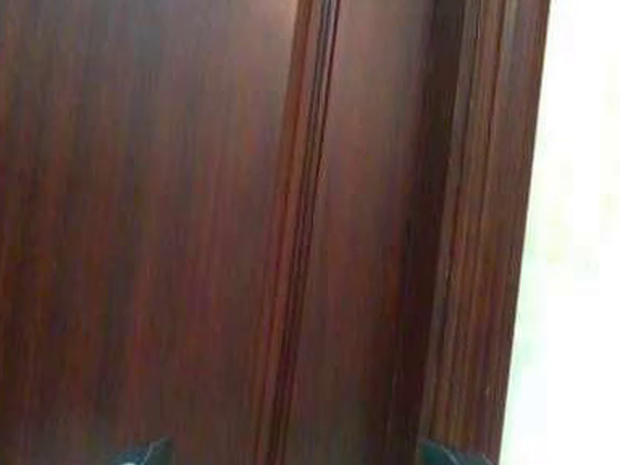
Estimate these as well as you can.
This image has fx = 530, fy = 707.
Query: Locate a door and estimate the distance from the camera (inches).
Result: (133, 239), 22.7 inches
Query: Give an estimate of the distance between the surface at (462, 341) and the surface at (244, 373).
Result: 9.3 inches
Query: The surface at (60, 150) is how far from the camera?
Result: 22.4 inches
